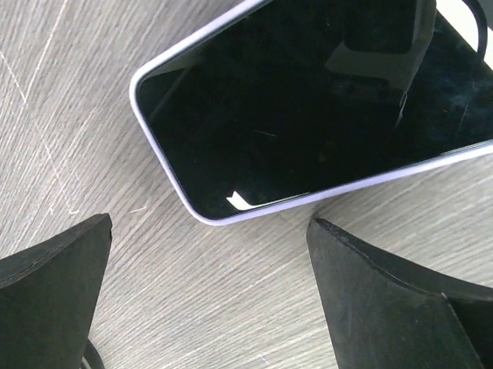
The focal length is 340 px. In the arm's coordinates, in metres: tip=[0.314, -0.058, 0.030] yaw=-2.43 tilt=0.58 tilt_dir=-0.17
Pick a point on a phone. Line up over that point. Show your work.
Phone: pixel (334, 85)
Spot straight below the gripper: (216, 214)
Error right in the picture: about 0.042 m
Error up in the picture: about 0.061 m
Picture right, in the arm's axes = (cos(yaw), sin(yaw)) = (cos(-2.43), sin(-2.43)) = (-0.757, -0.653)
Picture up, in the arm's axes = (-sin(yaw), cos(yaw)) = (0.653, -0.757)
Move = error right * picture right + error up * picture up = 0.042 * (-0.757, -0.653) + 0.061 * (0.653, -0.757) = (0.008, -0.074) m
Target = tip + move = (0.314, -0.058) + (0.008, -0.074) = (0.322, -0.132) m
Distance to move = sqrt(0.008^2 + (-0.074)^2) = 0.074 m
Lined up before the move (within 0.02 m)? 0.074 >= 0.02, so no
